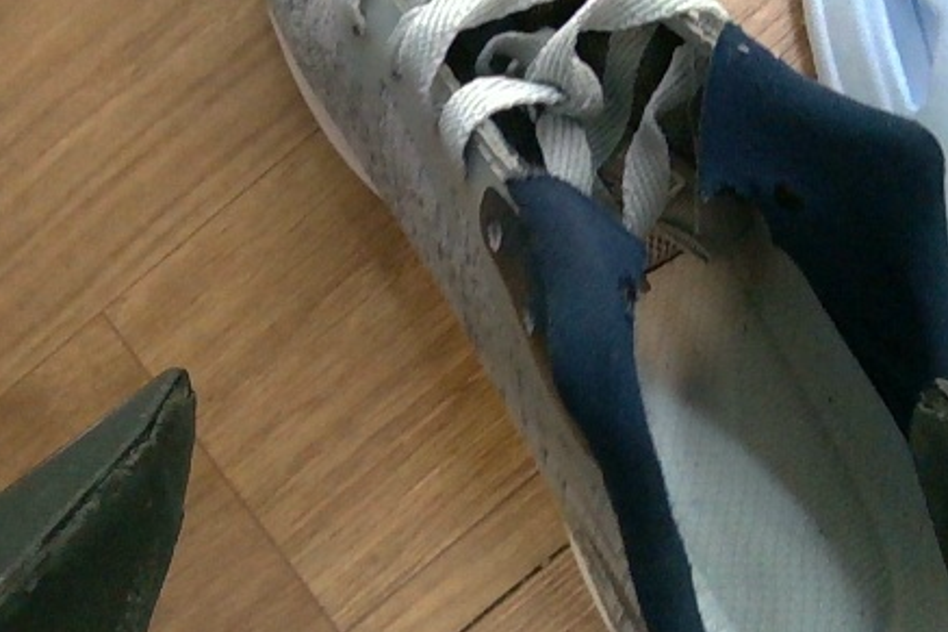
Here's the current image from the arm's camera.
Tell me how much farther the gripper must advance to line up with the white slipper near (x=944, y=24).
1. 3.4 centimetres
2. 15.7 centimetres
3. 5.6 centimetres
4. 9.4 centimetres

4

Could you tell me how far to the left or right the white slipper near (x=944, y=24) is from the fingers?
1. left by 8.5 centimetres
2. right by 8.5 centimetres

2

